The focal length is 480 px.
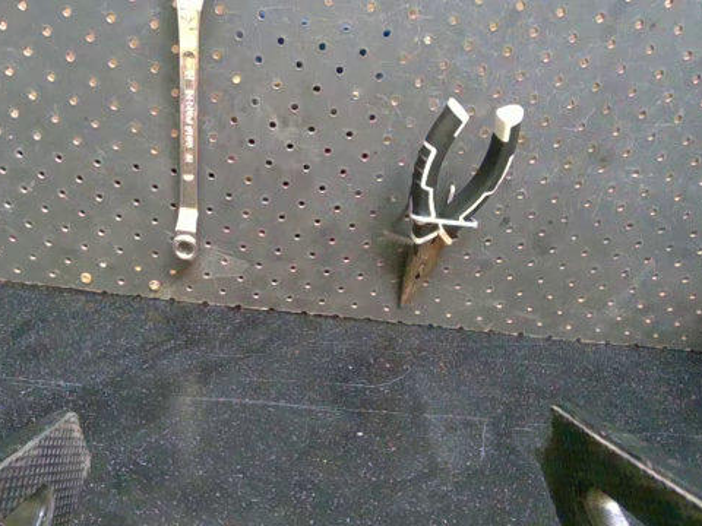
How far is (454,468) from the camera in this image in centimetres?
27.8

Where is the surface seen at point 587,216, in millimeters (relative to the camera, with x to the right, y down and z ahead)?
(172, -34, 365)

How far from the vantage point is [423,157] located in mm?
289

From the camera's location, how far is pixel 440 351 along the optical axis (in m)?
0.37

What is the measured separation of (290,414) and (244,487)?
55mm

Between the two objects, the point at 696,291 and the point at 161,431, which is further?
the point at 696,291

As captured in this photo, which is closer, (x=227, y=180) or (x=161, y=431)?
(x=161, y=431)

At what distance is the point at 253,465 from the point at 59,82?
0.867 feet

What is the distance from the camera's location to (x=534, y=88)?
0.32 meters

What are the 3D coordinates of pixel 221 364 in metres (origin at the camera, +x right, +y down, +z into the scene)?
(-0.087, 0.068, 0.312)

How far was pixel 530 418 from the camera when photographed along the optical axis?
12.79 inches

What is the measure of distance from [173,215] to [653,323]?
394 millimetres

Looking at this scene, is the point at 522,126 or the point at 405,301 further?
the point at 405,301

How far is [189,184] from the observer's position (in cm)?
32.0

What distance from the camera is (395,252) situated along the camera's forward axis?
362mm

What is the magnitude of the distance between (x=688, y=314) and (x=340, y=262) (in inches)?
11.44

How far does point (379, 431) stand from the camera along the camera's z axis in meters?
0.29
